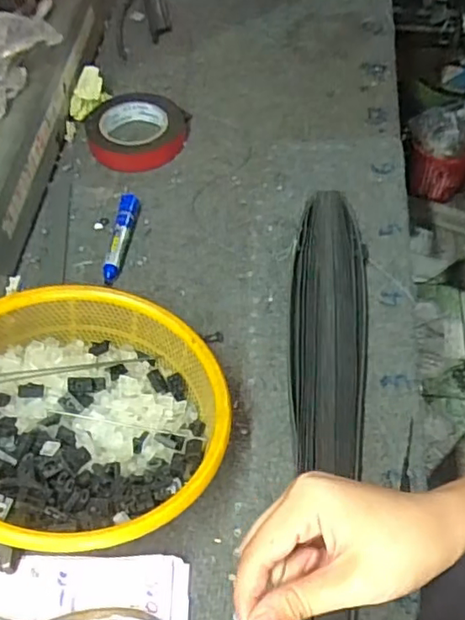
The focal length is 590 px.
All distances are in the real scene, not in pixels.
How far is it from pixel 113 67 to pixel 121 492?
72.2cm

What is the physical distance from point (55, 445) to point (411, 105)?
7.058 feet

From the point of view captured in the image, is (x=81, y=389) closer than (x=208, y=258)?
Yes

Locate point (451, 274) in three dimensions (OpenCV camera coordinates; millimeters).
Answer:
(732, -106, 2045)

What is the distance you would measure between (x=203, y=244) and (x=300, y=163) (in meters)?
0.17

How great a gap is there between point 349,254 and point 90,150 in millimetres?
364

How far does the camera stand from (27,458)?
1.387 feet

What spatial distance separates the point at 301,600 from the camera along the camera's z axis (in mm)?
269

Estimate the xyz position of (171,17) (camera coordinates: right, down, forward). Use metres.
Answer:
(-0.100, -0.455, 1.023)

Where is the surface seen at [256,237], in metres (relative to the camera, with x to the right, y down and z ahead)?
(0.025, -0.077, 0.682)

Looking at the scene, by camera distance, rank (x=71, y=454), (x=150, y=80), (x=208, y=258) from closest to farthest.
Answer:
(x=71, y=454), (x=208, y=258), (x=150, y=80)

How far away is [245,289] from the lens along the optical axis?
0.63m

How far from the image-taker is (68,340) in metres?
0.54

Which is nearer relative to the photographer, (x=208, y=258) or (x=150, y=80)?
(x=208, y=258)

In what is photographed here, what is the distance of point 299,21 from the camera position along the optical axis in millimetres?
974

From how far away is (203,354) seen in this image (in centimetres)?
49.2

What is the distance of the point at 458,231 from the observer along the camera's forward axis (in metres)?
2.21

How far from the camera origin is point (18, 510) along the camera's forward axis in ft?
1.27

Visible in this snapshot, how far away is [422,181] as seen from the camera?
7.076 ft

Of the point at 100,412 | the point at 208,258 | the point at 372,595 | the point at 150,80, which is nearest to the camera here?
the point at 372,595

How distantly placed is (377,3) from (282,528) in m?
0.96

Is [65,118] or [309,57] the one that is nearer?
[65,118]

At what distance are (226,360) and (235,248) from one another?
0.15 m
